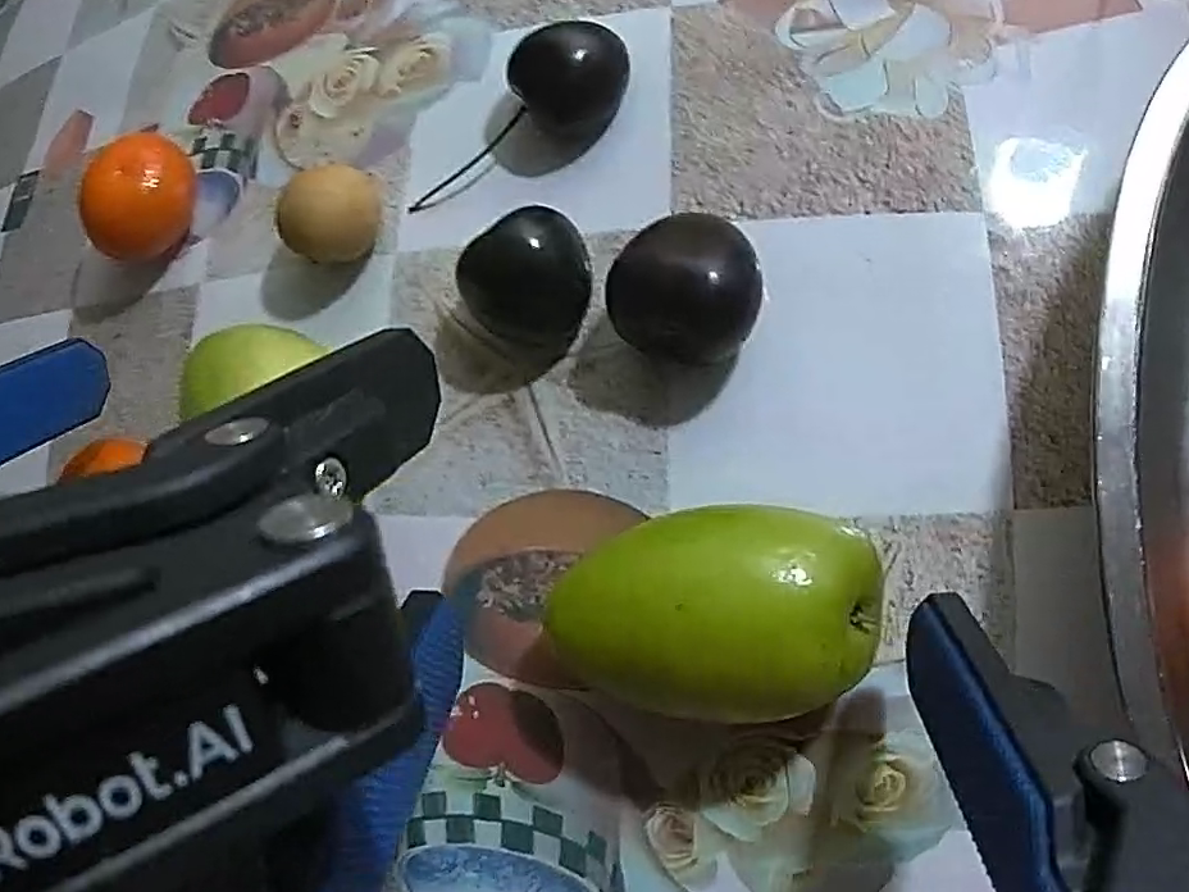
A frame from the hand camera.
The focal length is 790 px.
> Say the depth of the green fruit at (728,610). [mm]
About 113 millimetres
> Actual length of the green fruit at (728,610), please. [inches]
About 2.1 inches
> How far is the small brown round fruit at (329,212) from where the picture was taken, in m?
About 0.161 metres
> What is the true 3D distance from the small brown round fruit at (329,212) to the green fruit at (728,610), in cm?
About 12.2 centimetres
